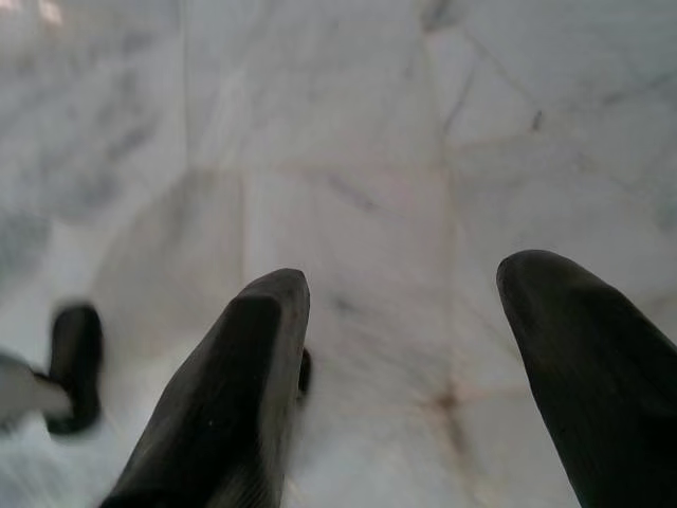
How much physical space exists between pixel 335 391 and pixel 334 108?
0.44m

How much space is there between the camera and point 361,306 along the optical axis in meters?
0.65

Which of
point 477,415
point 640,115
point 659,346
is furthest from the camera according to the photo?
point 640,115

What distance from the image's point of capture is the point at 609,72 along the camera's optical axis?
84.5 centimetres

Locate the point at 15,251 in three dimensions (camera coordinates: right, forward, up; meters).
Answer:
(-0.496, 0.649, -0.004)

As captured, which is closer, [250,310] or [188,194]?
[250,310]

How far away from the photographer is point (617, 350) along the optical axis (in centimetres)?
6.2

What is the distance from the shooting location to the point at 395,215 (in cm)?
66.9

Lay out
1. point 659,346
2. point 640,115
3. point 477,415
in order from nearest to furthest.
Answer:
point 659,346, point 477,415, point 640,115

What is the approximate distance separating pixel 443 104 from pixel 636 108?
445 millimetres

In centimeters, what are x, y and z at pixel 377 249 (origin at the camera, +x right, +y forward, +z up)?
(5.7, 66.3, -0.1)

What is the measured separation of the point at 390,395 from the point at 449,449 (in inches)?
4.66

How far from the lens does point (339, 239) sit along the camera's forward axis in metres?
0.66

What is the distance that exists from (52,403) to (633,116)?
1.07 m

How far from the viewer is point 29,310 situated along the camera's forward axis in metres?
0.64

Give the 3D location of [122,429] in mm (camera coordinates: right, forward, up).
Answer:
(-325, 634, -269)

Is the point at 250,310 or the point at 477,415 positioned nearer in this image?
the point at 250,310

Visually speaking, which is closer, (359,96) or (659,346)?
(659,346)

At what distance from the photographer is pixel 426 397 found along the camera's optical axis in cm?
64.4

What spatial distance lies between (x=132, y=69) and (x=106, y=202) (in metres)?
0.22

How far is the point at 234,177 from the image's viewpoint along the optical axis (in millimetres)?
670

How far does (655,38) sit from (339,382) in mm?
921

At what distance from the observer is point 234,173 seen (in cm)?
67.0
